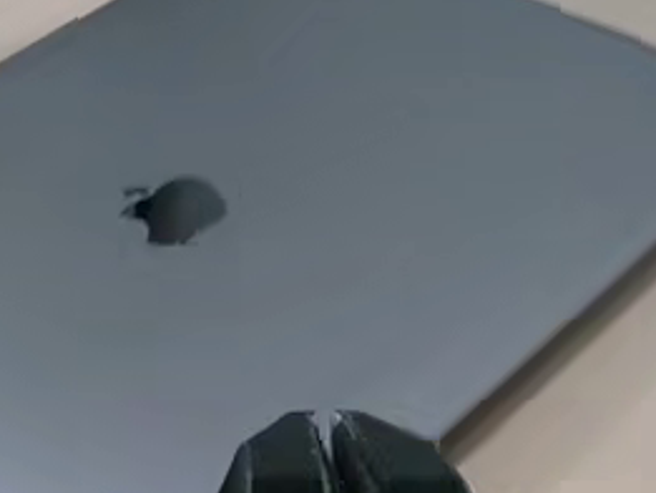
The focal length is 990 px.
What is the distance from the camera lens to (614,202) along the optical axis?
26.2 cm

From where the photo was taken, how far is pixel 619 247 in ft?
0.817

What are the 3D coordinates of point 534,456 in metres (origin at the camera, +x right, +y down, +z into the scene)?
(0.045, 0.046, 0.218)

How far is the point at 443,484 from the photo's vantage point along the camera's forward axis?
0.079 metres

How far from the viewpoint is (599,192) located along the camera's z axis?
264 mm

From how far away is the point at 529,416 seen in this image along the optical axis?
0.226 m

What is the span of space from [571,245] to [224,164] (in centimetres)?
9.4

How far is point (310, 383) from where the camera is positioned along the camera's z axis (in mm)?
218

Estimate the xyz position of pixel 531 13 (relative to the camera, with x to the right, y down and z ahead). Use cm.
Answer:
(6.4, -7.3, 33.1)

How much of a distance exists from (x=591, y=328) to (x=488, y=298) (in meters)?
0.030

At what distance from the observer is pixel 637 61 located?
0.308 m

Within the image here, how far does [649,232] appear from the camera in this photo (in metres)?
0.253

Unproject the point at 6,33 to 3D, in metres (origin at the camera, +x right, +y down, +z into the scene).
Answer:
(-0.120, -0.079, 0.368)

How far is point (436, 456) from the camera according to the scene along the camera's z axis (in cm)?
8.3
